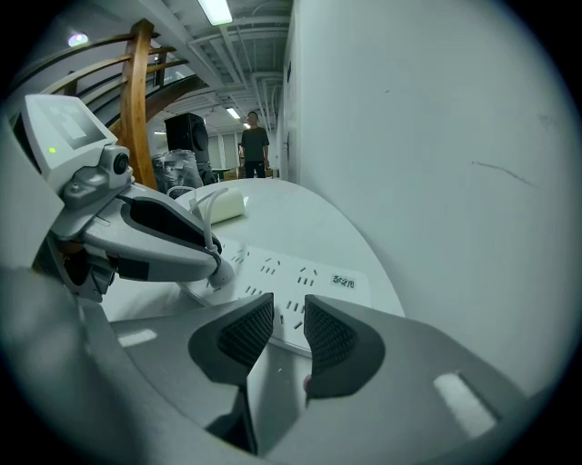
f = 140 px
Euclidean distance the person at pixel (253, 141) to the spot at pixel (184, 144) ... 106.9 centimetres
Euclidean distance the spot at pixel (194, 159) to the spot at pixel (282, 353) ... 203.6 centimetres
Euclidean distance the spot at pixel (362, 251) to the spot at pixel (337, 253) ... 4.4 centimetres
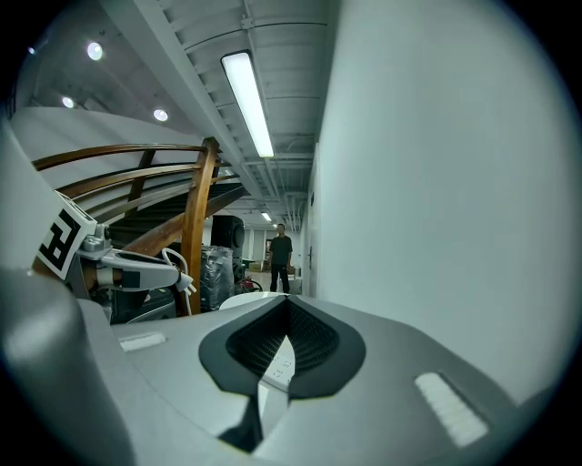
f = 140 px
Euclidean distance the white plug at pixel (184, 279) to the spot at pixel (329, 169) ... 87.0 centimetres
Euclidean distance the spot at pixel (282, 173) to the spot at pixel (295, 126) ... 84.1 centimetres
Euclidean distance the spot at pixel (366, 167) to the spot at pixel (227, 109) ... 160.6 centimetres
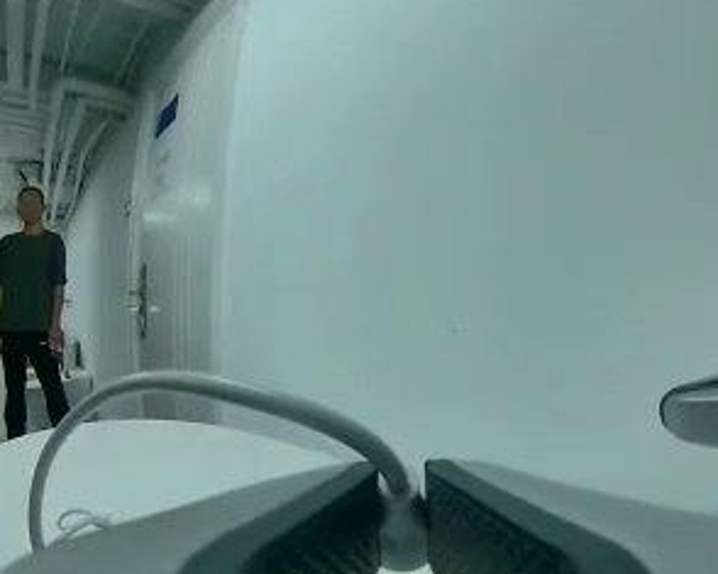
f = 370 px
Euclidean distance the spot at pixel (697, 147) to the spot at pixel (650, 72) ... 9.8 centimetres
Euclidean distance the spot at pixel (369, 86) to the spot at pixel (133, 260) ... 146.1 centimetres
Euclidean distance the spot at pixel (702, 328) to the spot at pixel (619, 330) ... 8.3 centimetres
